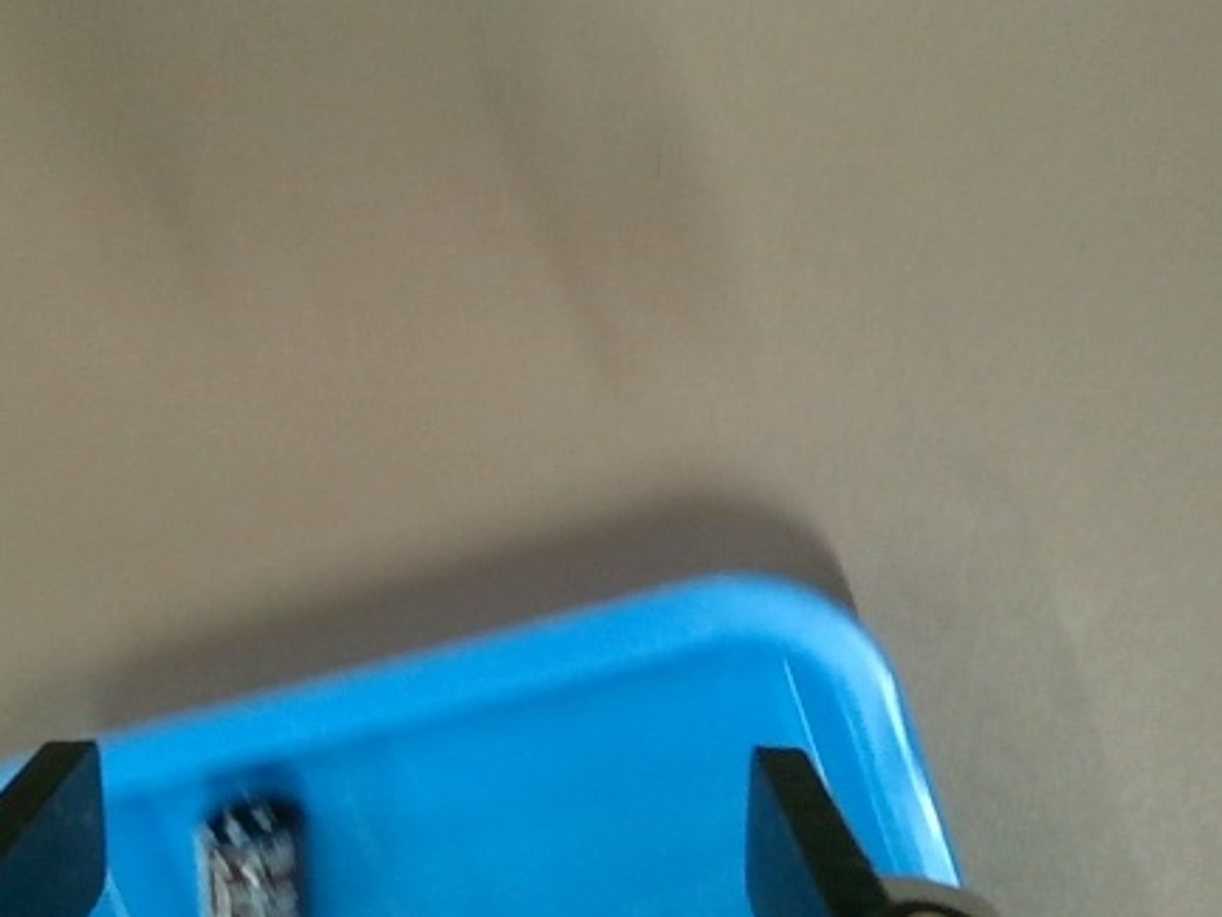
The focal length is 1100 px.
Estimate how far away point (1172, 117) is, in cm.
24.1
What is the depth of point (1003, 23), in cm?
24.4
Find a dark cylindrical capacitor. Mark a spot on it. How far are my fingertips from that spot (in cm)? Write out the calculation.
Where the fingertips would meet: pixel (425, 806), depth ≈ 16.4 cm
Dark cylindrical capacitor: pixel (249, 845), depth ≈ 29.9 cm
Forward = object depth − fingertip depth = 29.9 − 16.4 = 13.5 cm
Right of the fingertips ≈ -5.7 cm
Down from the fingertips ≈ 6.2 cm
Total distance = √(forward² + right² + down²) = √(13.5² + (-5.7)² + 6.2²) = 15.9 cm
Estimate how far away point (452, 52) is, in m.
0.270
